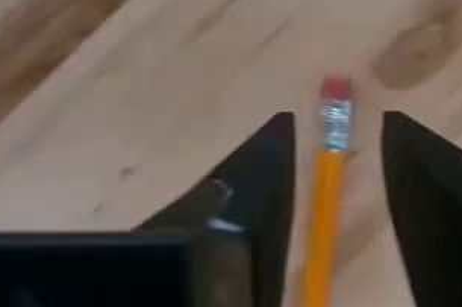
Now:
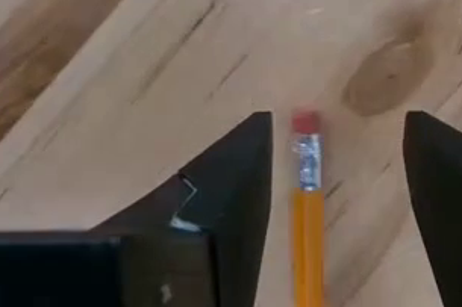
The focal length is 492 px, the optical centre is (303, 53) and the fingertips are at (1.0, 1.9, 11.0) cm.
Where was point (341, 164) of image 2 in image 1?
[365, 131]
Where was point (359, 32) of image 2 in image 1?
[396, 10]
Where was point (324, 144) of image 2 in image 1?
[353, 110]
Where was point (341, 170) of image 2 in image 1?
[364, 136]
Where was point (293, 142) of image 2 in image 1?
[323, 106]
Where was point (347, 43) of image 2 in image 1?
[384, 18]
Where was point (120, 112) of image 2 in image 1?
[165, 62]
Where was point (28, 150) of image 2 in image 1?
[73, 88]
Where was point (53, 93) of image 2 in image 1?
[102, 35]
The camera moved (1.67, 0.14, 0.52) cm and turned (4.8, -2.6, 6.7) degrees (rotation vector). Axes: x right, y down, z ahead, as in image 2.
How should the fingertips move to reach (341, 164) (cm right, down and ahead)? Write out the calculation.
Match in image 1: (365, 131)
Lens distortion: small
Corrected for the turn = (365, 131) rotated by (-4.8, 2.6, -6.7) degrees = (400, 165)
Disparity in x = 400 - 341 = 59 px
Pixels from centre = 400 - 303 = 97 px
Depth = (focal length * move right - pixels from centre * move ahead) / disparity = (492 * 1.67 - 97 * 0.52) / 59 = (821.64 - 50.44) / 59 = 771.2 / 59 = 13.1 cm
Right of the camera = (x - centre x) * depth / focal length = (341 - 303) * 13.1 / 492 = 1.0 cm
Down from the camera = (y - centre y) * depth / focal length = (164 - 53) * 13.1 / 492 = 3.0 cm
From the fingertips = (right, down, depth) - fingertips = (1.0, 3.0, 13.1) - (1.0, 1.9, 11.0) = (0.0, 1.1, 2.1) cm
Between the fingers? no
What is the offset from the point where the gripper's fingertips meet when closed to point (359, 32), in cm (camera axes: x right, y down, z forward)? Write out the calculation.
Match in image 1: (396, 10)
Lens distortion: small
Corrected for the turn = (396, 10) rotated by (-4.8, 2.6, -6.7) degrees = (416, 39)
Disparity in x = 416 - 359 = 57 px
Pixels from centre = 416 - 303 = 113 px
Depth = (focal length * move right - pixels from centre * move ahead) / disparity = (492 * 1.67 - 113 * 0.52) / 57 = (821.64 - 58.76) / 57 = 762.88 / 57 = 13.4 cm
Right of the camera = (x - centre x) * depth / focal length = (359 - 303) * 13.4 / 492 = 1.5 cm
Down from the camera = (y - centre y) * depth / focal length = (32 - 53) * 13.4 / 492 = -0.6 cm
From the fingertips = (right, down, depth) - fingertips = (1.5, -0.6, 13.4) - (1.0, 1.9, 11.0) = (0.5, -2.5, 2.4) cm
Between the fingers? no
